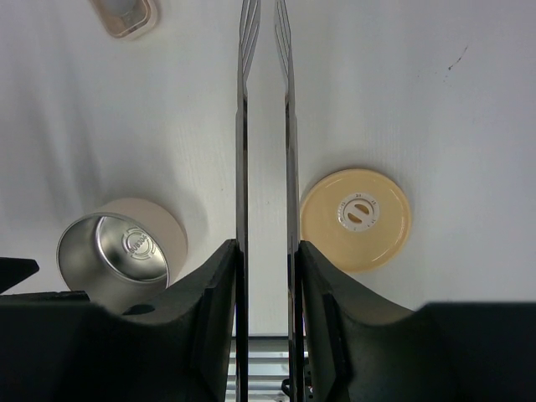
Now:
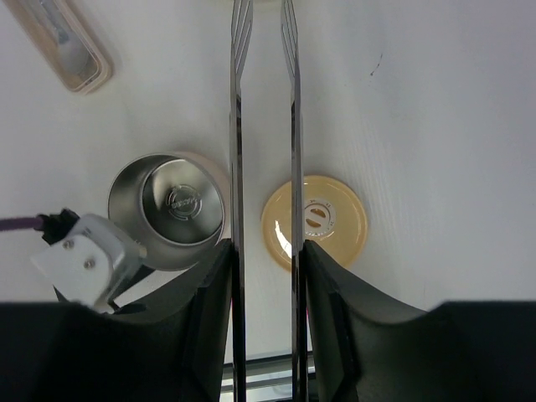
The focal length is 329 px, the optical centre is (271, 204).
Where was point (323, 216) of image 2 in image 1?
[366, 211]
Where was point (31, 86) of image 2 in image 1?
[64, 22]
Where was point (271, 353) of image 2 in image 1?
[286, 334]
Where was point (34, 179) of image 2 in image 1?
[60, 128]
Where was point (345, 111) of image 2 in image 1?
[411, 105]
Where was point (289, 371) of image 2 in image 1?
hidden
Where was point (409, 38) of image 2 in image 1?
[500, 33]
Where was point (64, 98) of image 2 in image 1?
[100, 41]
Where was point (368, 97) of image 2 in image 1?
[440, 93]
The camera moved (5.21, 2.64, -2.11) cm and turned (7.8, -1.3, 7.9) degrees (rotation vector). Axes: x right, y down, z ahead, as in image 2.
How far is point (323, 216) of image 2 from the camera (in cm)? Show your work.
Same point in image 1: (366, 211)
Lens distortion: small
With the camera's turn undone = (366, 211) rotated by (-7.8, 1.3, -7.9) degrees = (378, 242)
Shift in x = 378 − 323 = 55 px
Pixels from centre = 378 − 271 = 107 px
Depth = (focal length × move right − pixels from centre × move ahead) ÷ shift = (329 × 5.21 − 107 × (-2.11)) ÷ 55 = (1714.09 − (-225.77)) ÷ 55 = 1939.86 ÷ 55 = 35.3 cm
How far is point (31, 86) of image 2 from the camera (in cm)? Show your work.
Same point in image 1: (64, 22)
Lens distortion: small
With the camera's turn undone = (64, 22) rotated by (-7.8, 1.3, -7.9) degrees = (67, 105)
Shift in x = 67 − 31 = 36 px
Pixels from centre = 67 − 271 = -204 px
Depth = (focal length × move right − pixels from centre × move ahead) ÷ shift = (329 × 5.21 − (-204) × (-2.11)) ÷ 36 = (1714.09 − 430.44) ÷ 36 = 1283.65 ÷ 36 = 35.7 cm
